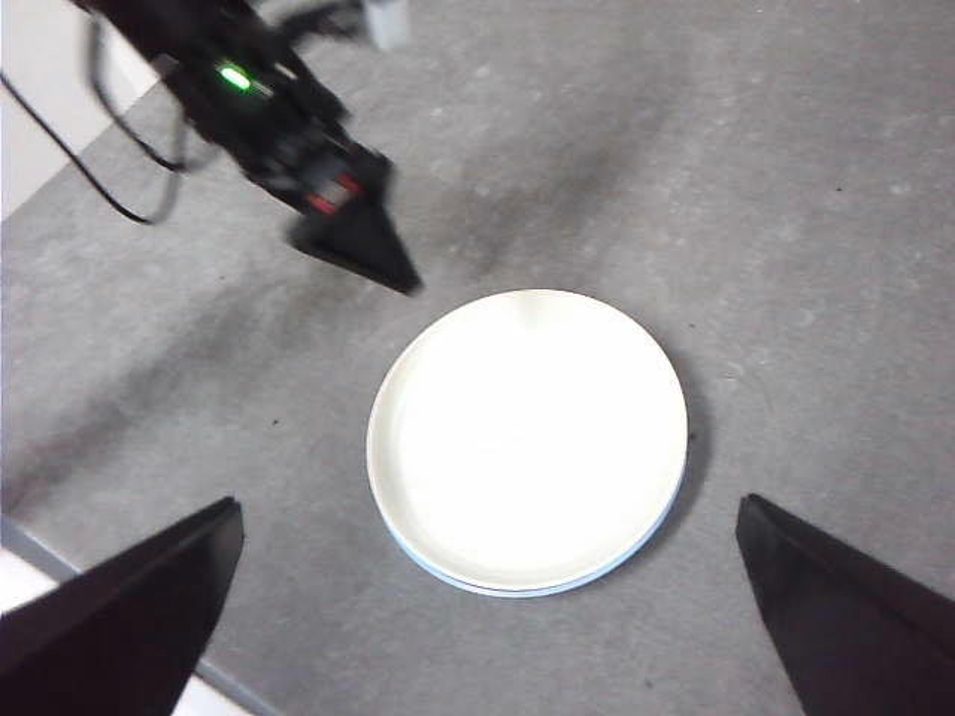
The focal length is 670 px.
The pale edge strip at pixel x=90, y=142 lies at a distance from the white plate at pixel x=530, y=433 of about 67.6 cm.
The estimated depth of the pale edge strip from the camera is 79.3 cm.
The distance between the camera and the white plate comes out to 44.9 cm.
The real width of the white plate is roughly 20.5 cm.
